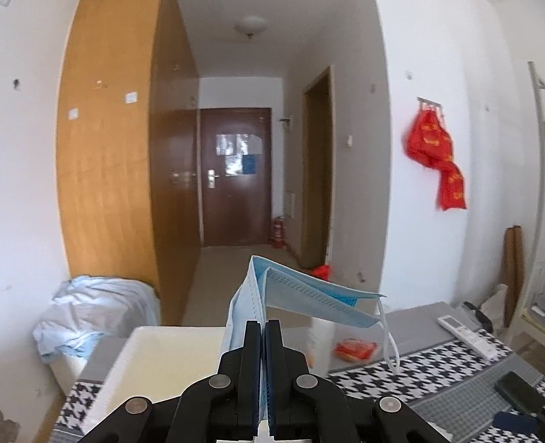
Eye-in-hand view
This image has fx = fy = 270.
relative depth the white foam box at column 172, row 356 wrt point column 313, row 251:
-2.71 m
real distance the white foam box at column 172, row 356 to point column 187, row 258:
2.25 m
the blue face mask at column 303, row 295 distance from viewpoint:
0.16 m
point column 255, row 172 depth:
3.83 m
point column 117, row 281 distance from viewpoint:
1.25 m
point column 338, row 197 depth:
2.06 m
